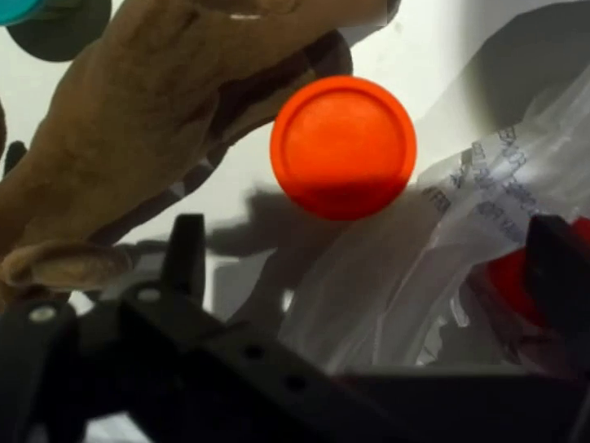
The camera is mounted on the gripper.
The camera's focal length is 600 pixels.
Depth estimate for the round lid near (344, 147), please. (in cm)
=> 20.9cm
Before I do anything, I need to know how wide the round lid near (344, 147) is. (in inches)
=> 2.0in
